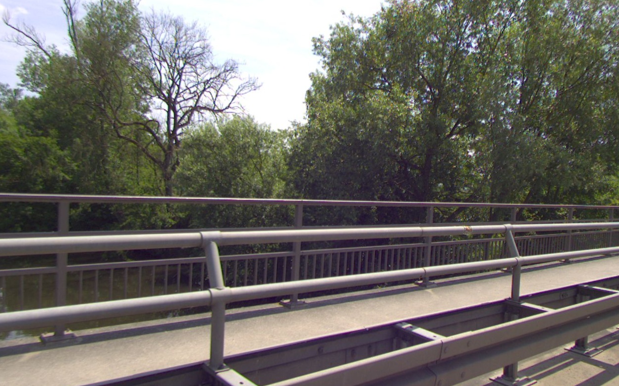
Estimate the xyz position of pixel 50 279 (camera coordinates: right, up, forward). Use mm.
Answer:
(-30699, -9902, 59155)

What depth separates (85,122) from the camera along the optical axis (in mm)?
45275

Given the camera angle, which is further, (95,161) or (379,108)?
(95,161)

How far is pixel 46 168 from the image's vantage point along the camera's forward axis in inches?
2487

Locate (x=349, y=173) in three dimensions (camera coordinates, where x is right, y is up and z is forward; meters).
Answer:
(1.55, 0.69, 18.79)

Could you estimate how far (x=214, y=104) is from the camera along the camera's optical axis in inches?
1968

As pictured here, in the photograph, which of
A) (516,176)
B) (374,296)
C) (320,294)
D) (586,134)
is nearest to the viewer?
(516,176)

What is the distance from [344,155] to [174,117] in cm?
2725

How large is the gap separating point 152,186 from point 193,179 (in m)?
20.2

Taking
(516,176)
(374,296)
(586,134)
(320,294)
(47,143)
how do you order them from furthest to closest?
(47,143), (320,294), (374,296), (586,134), (516,176)

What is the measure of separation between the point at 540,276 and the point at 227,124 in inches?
795

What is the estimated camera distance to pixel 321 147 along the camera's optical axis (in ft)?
69.6

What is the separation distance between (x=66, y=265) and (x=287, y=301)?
24931mm

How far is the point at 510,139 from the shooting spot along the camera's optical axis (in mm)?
16839

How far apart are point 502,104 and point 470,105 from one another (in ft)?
14.4

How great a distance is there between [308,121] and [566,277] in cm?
1109

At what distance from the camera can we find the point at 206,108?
147 ft

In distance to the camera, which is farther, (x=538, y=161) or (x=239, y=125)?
(x=239, y=125)

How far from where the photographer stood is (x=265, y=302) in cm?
3127

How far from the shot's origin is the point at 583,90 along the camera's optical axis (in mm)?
21716

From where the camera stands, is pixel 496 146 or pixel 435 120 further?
pixel 435 120

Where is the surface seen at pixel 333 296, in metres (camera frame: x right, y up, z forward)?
(1.55, -6.33, 31.06)

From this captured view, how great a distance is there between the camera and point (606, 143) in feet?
62.8
